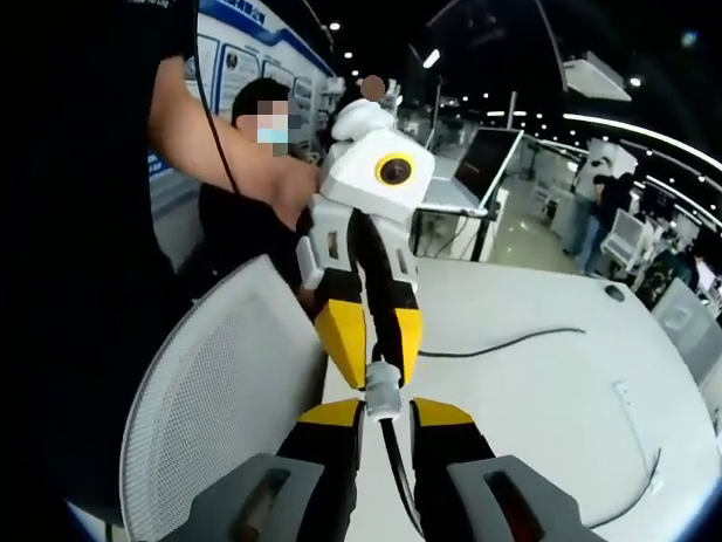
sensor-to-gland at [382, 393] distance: 4 inches.
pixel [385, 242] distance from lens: 7 inches.
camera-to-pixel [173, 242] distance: 45 inches.
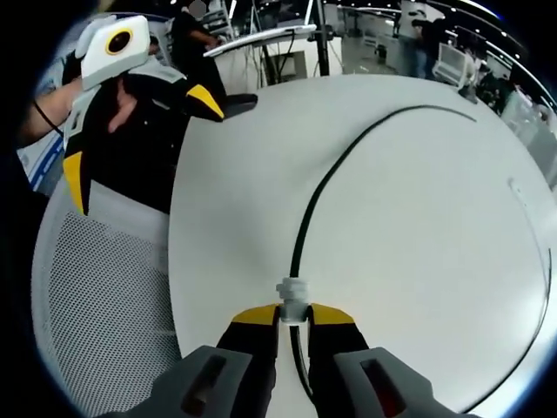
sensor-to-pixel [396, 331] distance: 4 inches.
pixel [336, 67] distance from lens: 54 inches.
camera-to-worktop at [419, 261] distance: 5 inches.
